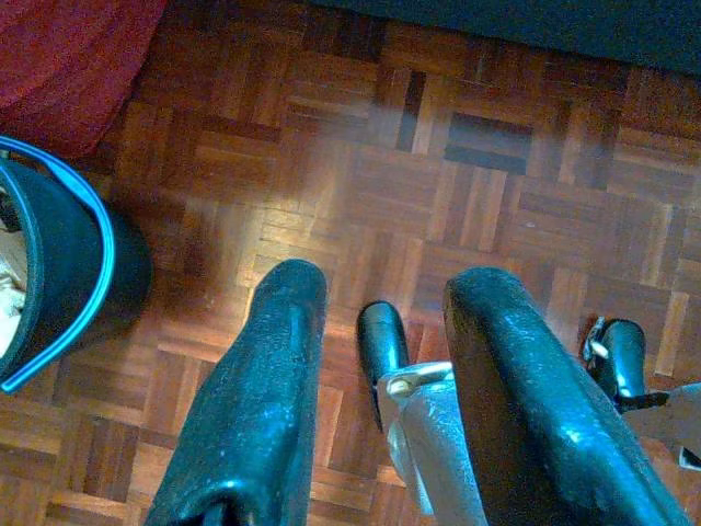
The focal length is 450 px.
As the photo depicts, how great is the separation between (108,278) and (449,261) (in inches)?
17.98

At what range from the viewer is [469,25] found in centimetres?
64.3

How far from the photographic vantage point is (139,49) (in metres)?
0.640

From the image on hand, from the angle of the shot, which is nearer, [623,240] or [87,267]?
[87,267]

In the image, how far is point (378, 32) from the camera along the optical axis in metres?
0.682

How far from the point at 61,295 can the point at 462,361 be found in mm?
468

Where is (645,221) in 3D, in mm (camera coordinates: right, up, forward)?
(447, 65, 676)

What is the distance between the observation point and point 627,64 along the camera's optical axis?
26.81 inches

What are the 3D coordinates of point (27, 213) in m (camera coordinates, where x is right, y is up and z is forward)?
(-0.297, 0.046, 0.398)

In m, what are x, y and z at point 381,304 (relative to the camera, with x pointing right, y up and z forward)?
(0.040, -0.060, 0.664)

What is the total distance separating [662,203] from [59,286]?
81.1 centimetres

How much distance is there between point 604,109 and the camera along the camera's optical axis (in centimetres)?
68.0

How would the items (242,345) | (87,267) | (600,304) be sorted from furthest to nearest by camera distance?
1. (600,304)
2. (87,267)
3. (242,345)

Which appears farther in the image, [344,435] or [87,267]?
[344,435]

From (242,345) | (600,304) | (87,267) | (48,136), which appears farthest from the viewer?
(600,304)

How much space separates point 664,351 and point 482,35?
1.827ft

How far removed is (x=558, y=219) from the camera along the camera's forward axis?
0.678 metres

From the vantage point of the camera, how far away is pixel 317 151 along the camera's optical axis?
2.236 feet

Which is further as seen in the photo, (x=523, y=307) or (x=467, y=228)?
(x=467, y=228)

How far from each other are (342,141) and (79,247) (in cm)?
38.6

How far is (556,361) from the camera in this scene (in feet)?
0.213

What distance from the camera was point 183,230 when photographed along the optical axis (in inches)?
26.98

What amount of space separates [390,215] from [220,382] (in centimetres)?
62.8
